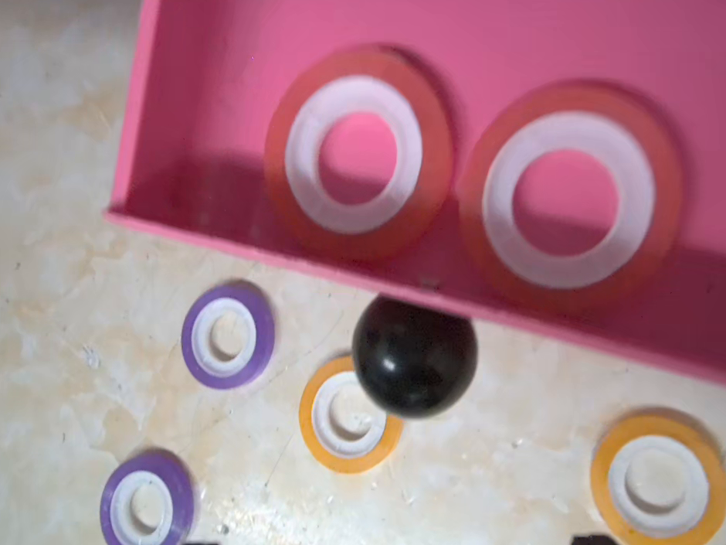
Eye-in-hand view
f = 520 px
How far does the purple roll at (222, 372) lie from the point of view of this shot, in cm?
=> 29.4 cm.
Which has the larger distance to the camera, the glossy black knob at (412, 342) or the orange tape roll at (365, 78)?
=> The orange tape roll.
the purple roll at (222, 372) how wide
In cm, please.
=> 5.5 cm.
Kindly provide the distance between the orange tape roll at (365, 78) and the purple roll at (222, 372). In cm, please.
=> 19.8 cm.
